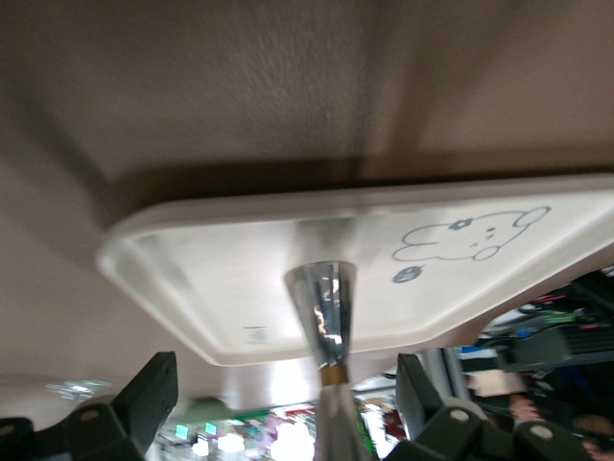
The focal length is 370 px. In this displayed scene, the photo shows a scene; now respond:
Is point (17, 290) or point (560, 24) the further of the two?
point (17, 290)

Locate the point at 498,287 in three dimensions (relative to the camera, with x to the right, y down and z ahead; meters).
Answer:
(0.130, 0.037, 0.255)

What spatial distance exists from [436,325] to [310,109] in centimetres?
31.0

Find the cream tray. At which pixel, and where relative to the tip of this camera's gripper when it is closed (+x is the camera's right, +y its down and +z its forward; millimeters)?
[193,279], offset (-48, -40, 22)

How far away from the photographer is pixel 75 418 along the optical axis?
4.05 inches

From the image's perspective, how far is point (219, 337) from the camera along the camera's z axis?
30.8 centimetres

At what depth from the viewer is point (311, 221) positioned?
0.483ft

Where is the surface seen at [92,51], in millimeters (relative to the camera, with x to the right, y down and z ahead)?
(-44, -37, 75)

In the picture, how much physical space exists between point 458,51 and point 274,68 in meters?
0.04

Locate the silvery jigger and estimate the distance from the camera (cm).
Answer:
[324, 312], 18.5 cm

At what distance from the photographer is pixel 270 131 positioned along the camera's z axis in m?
0.10

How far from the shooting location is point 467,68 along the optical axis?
0.298 feet

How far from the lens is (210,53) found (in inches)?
3.09

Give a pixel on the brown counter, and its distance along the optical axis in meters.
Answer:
[287, 86], 0.089 meters

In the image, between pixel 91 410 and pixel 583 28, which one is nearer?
pixel 583 28

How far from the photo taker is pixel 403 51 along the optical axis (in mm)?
84

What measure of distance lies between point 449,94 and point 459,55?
1.2 centimetres

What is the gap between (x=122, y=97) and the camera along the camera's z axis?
0.09 m

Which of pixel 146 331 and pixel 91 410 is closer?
pixel 91 410

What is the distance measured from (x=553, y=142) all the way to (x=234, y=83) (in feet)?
0.35
